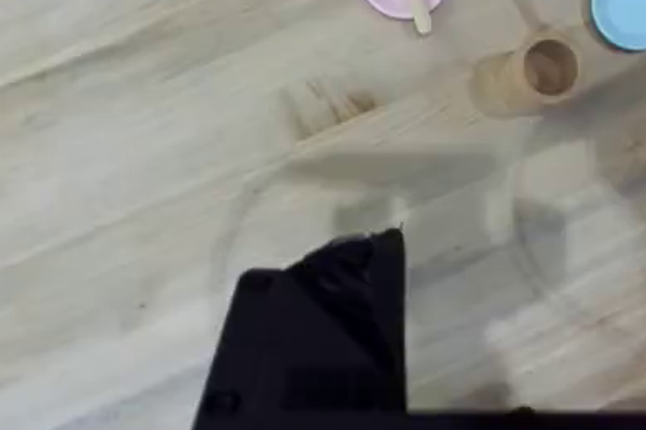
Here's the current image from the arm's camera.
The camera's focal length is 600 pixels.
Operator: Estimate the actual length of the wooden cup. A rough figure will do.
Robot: 4 inches
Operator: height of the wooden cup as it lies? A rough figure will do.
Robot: 2 inches
